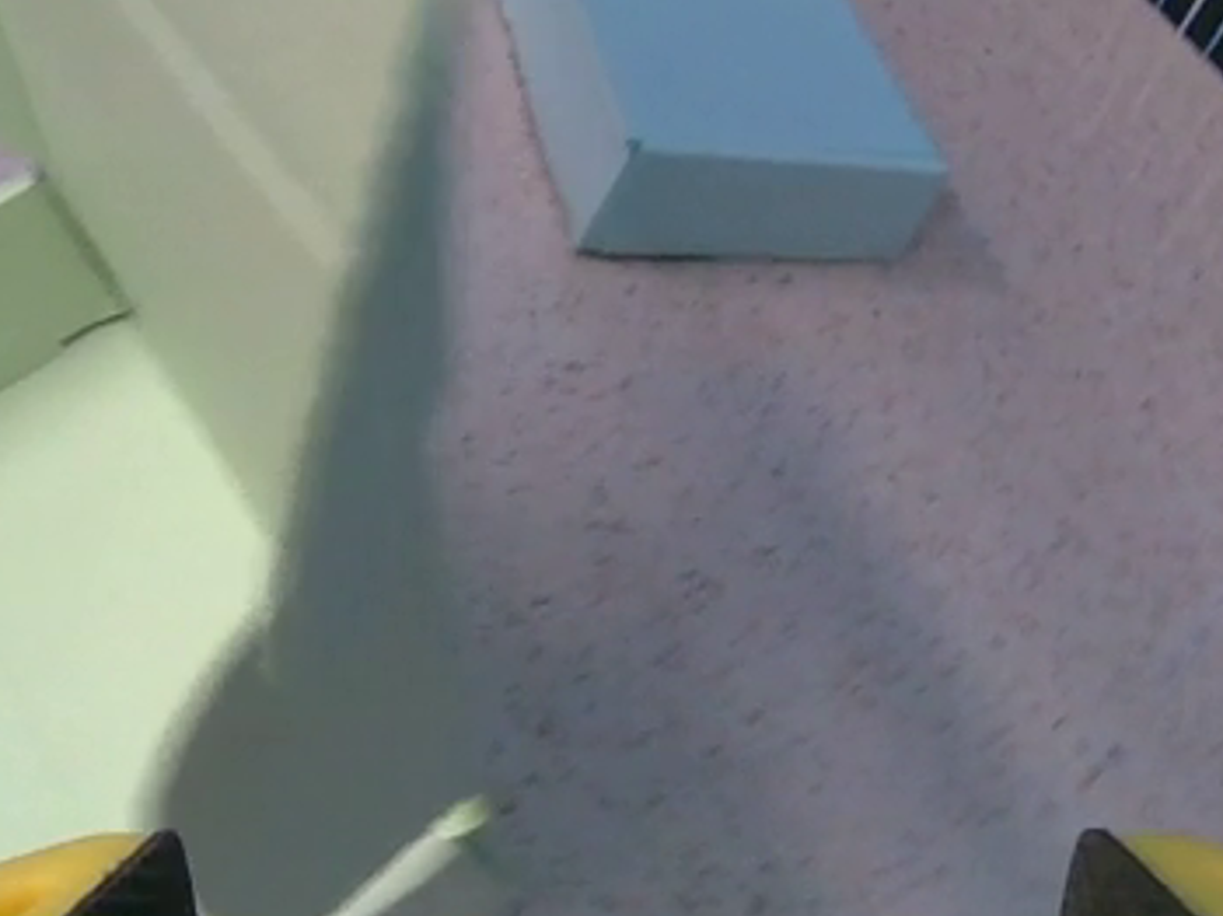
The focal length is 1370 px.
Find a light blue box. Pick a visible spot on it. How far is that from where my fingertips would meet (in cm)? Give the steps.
Where the fingertips would meet: at (630, 903), depth ≈ 9.3 cm
Light blue box: at (725, 117), depth ≈ 40.3 cm
Ahead = object depth − fingertip depth = 40.3 − 9.3 = 31.0 cm
Right of the fingertips ≈ 3.3 cm
Down from the fingertips ≈ -11.6 cm
Total distance = √(ahead² + right² + down²) = √(31.0² + 3.3² + (-11.6)²) = 33.3 cm
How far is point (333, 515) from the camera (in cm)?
11.4
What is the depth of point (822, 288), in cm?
42.9
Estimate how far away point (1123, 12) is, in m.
0.607
